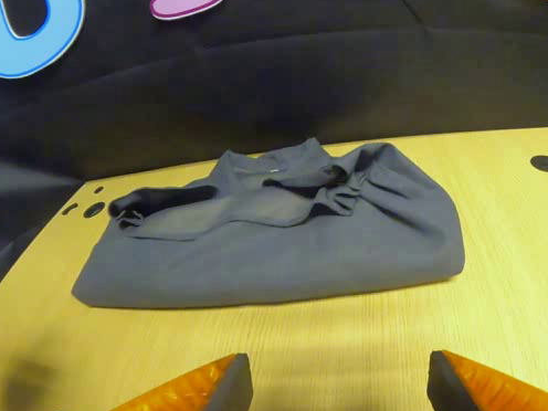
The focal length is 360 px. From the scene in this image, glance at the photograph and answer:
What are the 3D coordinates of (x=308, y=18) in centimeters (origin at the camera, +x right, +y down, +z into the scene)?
(3.9, -30.0, 43.8)

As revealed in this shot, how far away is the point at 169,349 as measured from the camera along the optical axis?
343mm

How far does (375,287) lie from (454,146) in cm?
36.2

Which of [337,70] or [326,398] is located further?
[337,70]

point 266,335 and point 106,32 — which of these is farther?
point 106,32

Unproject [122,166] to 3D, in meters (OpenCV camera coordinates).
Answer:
(-0.344, -0.099, 0.747)

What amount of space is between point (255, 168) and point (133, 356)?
411 mm

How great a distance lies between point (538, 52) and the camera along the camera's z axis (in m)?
0.41

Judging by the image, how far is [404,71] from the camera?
49.6cm

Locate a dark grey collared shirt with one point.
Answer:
(283, 240)

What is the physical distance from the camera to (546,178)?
1.339 feet

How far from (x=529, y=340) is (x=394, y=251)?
173 mm

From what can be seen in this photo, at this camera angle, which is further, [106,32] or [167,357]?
[106,32]

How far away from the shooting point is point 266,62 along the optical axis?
0.51 meters

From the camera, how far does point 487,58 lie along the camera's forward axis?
1.466 ft

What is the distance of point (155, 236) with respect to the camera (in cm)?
47.7

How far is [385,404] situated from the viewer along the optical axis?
0.762ft

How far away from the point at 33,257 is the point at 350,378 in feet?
2.13
